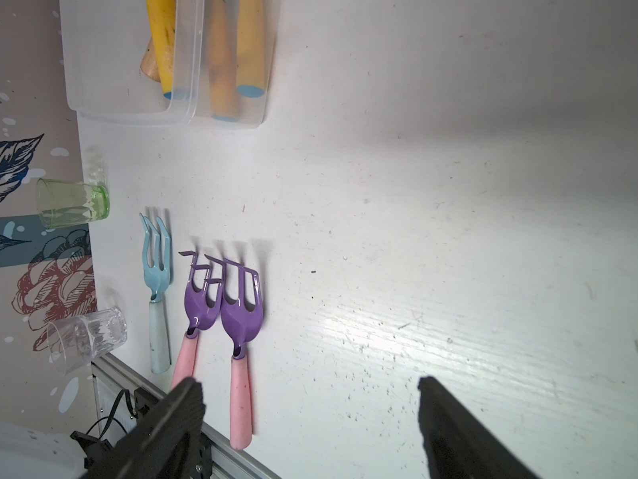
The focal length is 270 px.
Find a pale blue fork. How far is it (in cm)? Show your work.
Pixel: (154, 273)
Edge pixels: (155, 228), (164, 371)
Apparent size = sqrt((164 - 155)^2 + (371 - 228)^2) = 143 px
True size ≈ 19.9 cm
Depth = focal length * true size / apparent size = 270 * 19.9 / 143 = 37.6 cm
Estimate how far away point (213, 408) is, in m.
0.365
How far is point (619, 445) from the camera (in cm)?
15.2
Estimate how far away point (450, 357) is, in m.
0.195
